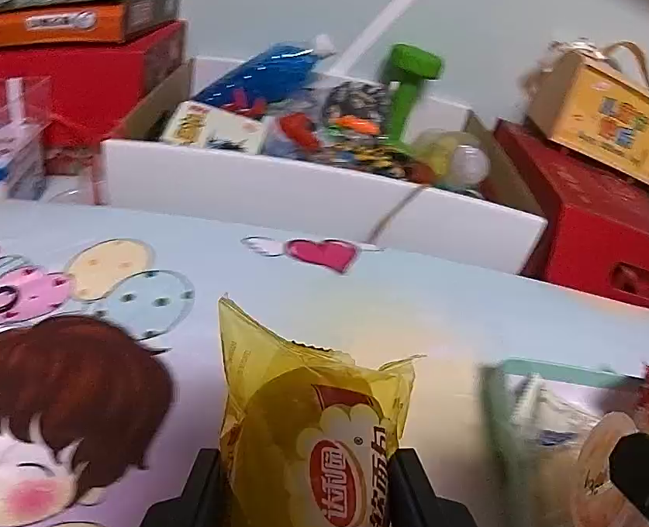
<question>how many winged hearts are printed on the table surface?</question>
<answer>There is one winged heart.</answer>
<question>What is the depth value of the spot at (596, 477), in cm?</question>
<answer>14.3 centimetres</answer>
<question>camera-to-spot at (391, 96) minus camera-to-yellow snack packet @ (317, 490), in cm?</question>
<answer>53.1 centimetres</answer>
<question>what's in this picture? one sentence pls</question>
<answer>A yellow snack packet sits between two black gripper fingers over a table with a cartoon print, with a white box of assorted items behind it.</answer>
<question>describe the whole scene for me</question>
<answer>A gripper with black fingers is at a yellow packet above a pale table surface printed with a cartoon child and a winged heart. Behind it is an open white box full of mixed colorful items, with red boxes on either side. A green-rimmed tray holding some packaged items is at the right.</answer>
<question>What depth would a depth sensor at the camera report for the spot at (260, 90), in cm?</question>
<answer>58.4 centimetres</answer>
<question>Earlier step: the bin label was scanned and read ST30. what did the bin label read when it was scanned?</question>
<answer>The bin label read ST30.</answer>
